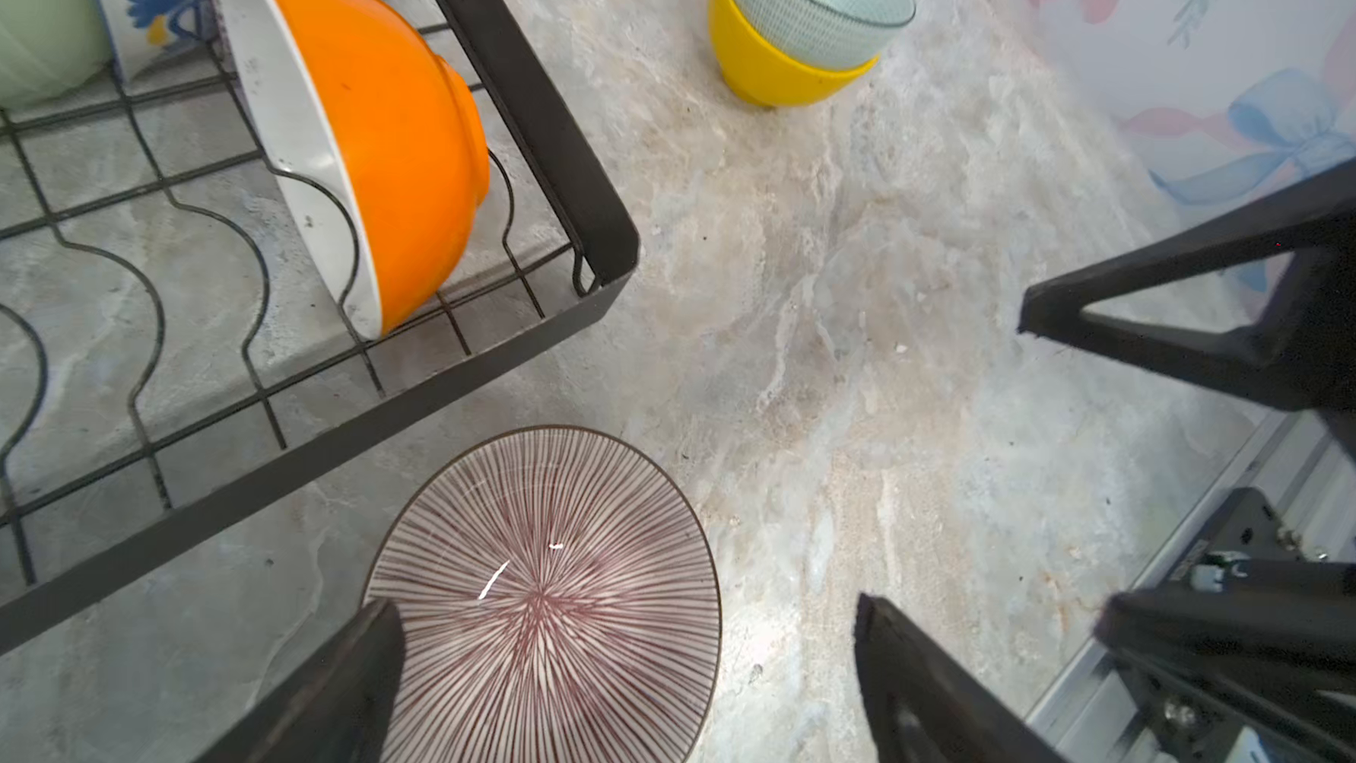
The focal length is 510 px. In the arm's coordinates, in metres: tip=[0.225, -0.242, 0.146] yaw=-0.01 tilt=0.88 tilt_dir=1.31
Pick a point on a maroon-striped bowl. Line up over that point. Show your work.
Maroon-striped bowl: pixel (544, 599)
Where the gripper would land: (548, 580)
Gap right in the image ≈ -0.001 m
Gap up in the image ≈ -0.006 m
Image right, in the arm's axes = (cos(yaw), sin(yaw)) = (cos(-0.01), sin(-0.01)) = (1.000, -0.010)
Image up, in the arm's axes = (-sin(yaw), cos(yaw)) = (0.010, 1.000)
Move = gap right · image right + gap up · image up = -0.001 · (1.000, -0.010) + (-0.006) · (0.010, 1.000) = (-0.001, -0.006) m
Goal = tip + move = (0.225, -0.242) + (-0.001, -0.006) = (0.224, -0.248) m
Length of the move = √((-0.001)² + (-0.006)²) = 0.006 m
Lined up already (within 0.02 m)? 0.006 < 0.02, so yes
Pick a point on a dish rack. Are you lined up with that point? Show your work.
Dish rack: pixel (535, 102)
Where the gripper would land: (548, 580)
Gap right in the image ≈ -0.022 m
Gap up in the image ≈ 0.177 m
Image right, in the arm's axes = (cos(yaw), sin(yaw)) = (cos(-0.01), sin(-0.01)) = (1.000, -0.010)
Image up, in the arm's axes = (-sin(yaw), cos(yaw)) = (0.010, 1.000)
Move = gap right · image right + gap up · image up = -0.022 · (1.000, -0.010) + 0.177 · (0.010, 1.000) = (-0.020, 0.177) m
Goal = tip + move = (0.225, -0.242) + (-0.020, 0.177) = (0.205, -0.065) m
Length of the move = √((-0.020)² + 0.177²) = 0.178 m
Lined up (within 0.02 m)? 0.178 ≥ 0.02, so no
